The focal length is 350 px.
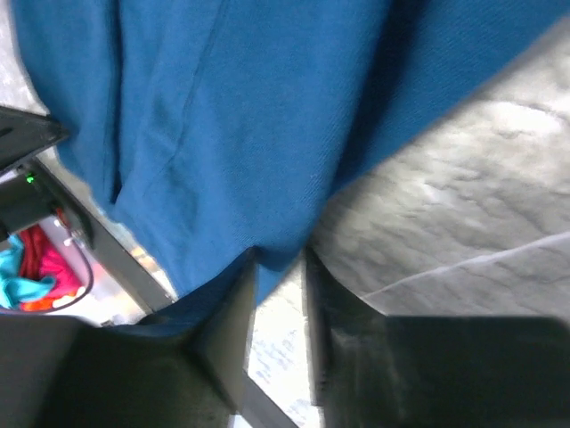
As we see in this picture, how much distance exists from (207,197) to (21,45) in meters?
0.178

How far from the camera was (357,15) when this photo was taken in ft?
0.239

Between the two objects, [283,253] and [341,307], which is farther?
[283,253]

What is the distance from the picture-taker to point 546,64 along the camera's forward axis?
0.217 feet

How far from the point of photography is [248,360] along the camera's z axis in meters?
0.286

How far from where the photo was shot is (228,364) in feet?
0.320

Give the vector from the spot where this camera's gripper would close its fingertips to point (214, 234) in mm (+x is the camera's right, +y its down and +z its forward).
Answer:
(-34, -7, 28)

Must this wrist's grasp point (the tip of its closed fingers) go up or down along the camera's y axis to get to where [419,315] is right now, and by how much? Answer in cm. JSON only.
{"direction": "down", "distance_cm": 1.8}

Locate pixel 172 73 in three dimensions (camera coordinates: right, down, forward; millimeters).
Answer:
(-45, -52, 132)

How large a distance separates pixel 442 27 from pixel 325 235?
0.276 feet

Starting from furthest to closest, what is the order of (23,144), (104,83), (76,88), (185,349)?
(23,144) > (76,88) > (104,83) > (185,349)

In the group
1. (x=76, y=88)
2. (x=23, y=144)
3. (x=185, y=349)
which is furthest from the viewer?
(x=23, y=144)

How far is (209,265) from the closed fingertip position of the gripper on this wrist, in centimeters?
7.0

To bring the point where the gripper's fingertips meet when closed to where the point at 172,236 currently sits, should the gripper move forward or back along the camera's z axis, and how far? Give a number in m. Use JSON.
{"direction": "forward", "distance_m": 0.071}

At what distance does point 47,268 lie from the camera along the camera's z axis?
0.789 m

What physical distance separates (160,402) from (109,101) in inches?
6.97

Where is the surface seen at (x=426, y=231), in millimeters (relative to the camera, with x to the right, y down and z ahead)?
(40, 6, 104)

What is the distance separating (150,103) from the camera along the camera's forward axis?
155 millimetres

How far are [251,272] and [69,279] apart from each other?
2.696 ft

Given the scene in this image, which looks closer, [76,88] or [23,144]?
[76,88]

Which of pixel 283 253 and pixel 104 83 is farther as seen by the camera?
pixel 104 83

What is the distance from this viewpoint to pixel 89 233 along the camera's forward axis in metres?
0.430

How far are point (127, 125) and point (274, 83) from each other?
0.132 metres

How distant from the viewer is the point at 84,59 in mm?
186

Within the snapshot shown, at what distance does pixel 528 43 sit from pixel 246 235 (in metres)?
0.113

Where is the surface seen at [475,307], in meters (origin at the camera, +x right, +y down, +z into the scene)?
(0.056, 0.029, 0.107)

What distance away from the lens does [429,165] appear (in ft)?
0.304
